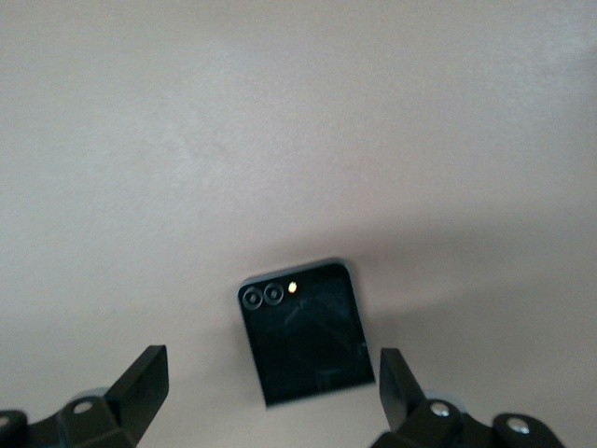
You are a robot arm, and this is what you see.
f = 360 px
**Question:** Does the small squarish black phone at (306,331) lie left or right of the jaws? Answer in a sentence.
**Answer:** Measured against the claw, the small squarish black phone at (306,331) lies right.

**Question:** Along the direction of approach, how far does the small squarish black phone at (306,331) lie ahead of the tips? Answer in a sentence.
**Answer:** Along the gripper's pointing direction, the small squarish black phone at (306,331) lies ahead of the fingertips by 7.0 centimetres.

